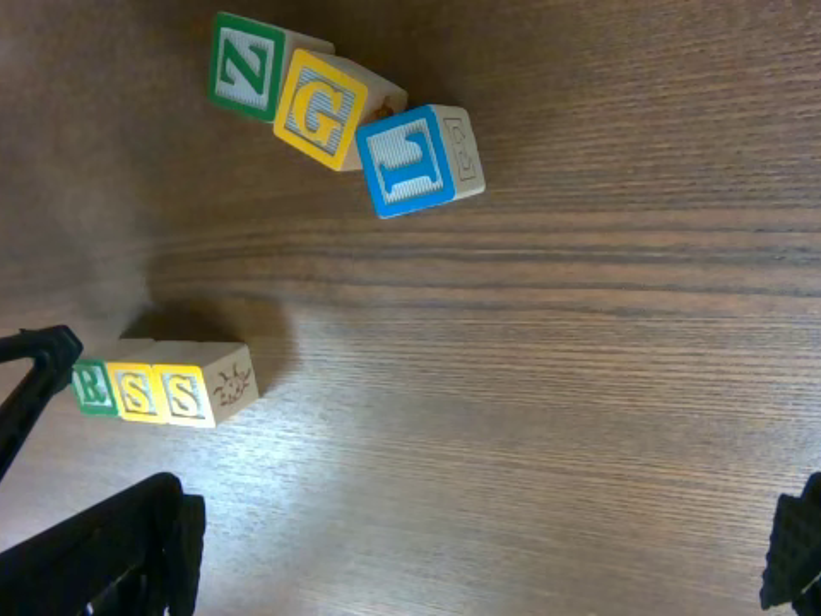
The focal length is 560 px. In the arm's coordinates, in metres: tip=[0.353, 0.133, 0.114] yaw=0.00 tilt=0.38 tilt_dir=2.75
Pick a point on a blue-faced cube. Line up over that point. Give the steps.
Blue-faced cube: pixel (419, 151)
Where the gripper would land: (575, 314)
Error right in the image ≈ -0.047 m
Error up in the image ≈ 0.057 m
Image right, in the arm's axes = (cos(yaw), sin(yaw)) = (cos(0.00), sin(0.00)) = (1.000, 0.000)
Image up, in the arm's axes = (-sin(yaw), cos(yaw)) = (0.000, 1.000)
Move = error right · image right + error up · image up = -0.047 · (1.000, 0.000) + 0.057 · (0.000, 1.000) = (-0.047, 0.057) m
Goal = tip + move = (0.353, 0.133) + (-0.047, 0.057) = (0.306, 0.190) m
Distance to move = √((-0.047)² + 0.057²) = 0.074 m
Lined up before moving (within 0.02 m)? 0.074 ≥ 0.02, so no
